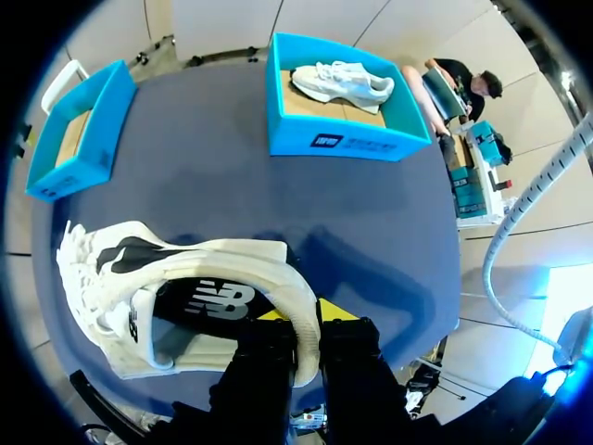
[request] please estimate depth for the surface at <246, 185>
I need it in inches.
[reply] Approx. 14.8 in
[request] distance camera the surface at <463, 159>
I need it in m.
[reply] Approx. 1.146 m
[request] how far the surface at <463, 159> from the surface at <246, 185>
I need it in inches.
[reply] Approx. 65.0 in
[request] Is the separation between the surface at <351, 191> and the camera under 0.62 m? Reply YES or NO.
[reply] YES
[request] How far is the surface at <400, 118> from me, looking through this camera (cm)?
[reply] Approx. 45.2 cm
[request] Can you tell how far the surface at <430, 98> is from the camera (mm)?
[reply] Approx. 832 mm
